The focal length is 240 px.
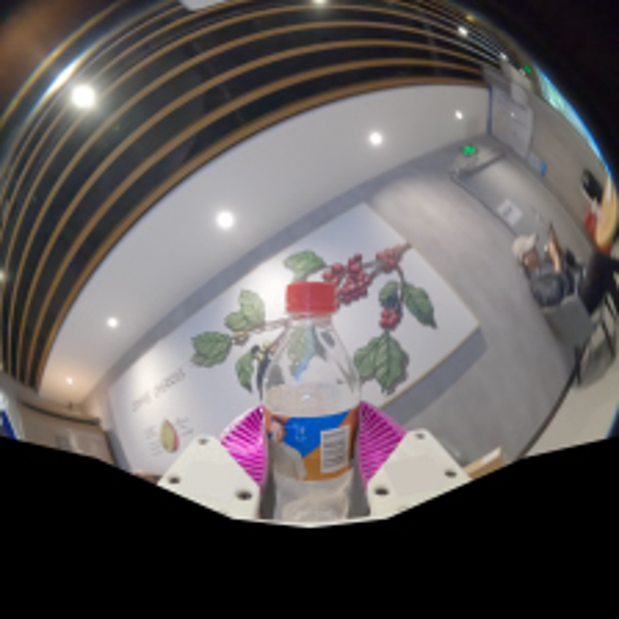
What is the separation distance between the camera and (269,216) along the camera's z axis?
1738mm

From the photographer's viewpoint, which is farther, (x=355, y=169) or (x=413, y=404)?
(x=355, y=169)

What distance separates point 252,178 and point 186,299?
1126mm

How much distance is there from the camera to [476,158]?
1728 millimetres

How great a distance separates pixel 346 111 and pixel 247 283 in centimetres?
149.1

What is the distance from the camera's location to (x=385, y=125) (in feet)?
4.929

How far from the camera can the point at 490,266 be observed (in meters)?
1.317

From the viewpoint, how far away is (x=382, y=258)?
151.6 centimetres

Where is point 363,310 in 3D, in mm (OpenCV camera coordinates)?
(319, 15, 1416)

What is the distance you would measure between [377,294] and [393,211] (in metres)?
0.742

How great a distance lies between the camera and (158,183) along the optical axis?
115.7 centimetres

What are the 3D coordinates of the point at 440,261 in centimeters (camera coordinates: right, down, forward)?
(88.0, -31.6, 143.3)

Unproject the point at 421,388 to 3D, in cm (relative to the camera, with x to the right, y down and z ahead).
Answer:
(61.7, 44.1, 118.3)

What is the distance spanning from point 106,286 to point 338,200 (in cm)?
198.1

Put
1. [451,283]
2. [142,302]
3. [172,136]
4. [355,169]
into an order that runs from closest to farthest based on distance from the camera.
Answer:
[172,136]
[451,283]
[142,302]
[355,169]

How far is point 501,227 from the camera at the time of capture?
1389mm

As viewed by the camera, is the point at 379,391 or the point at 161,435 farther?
the point at 161,435

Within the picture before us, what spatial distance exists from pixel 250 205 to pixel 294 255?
489 mm

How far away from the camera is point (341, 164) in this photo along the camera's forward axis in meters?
1.669

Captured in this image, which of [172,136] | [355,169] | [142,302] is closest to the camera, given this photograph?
[172,136]

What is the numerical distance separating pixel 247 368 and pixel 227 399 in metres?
0.244

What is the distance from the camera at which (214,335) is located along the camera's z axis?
1612mm

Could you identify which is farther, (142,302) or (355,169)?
(355,169)
